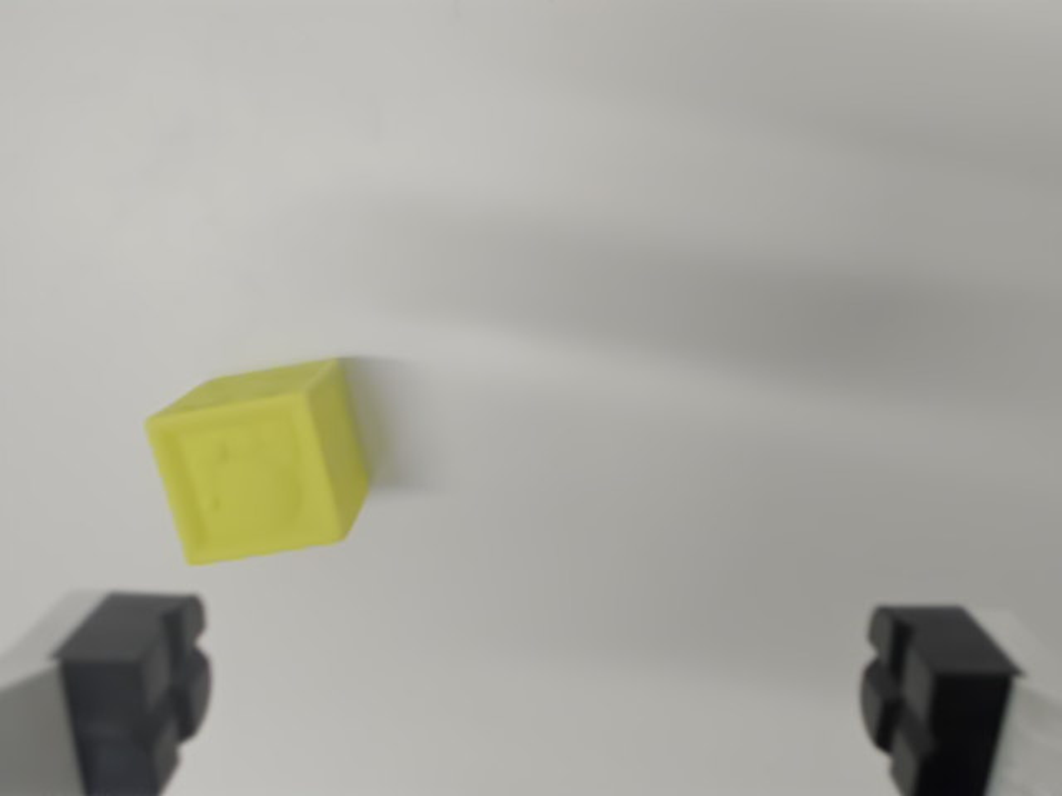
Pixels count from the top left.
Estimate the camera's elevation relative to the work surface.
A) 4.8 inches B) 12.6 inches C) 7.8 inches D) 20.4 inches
B) 12.6 inches

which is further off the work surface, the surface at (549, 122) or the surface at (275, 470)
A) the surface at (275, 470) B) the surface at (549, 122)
A) the surface at (275, 470)

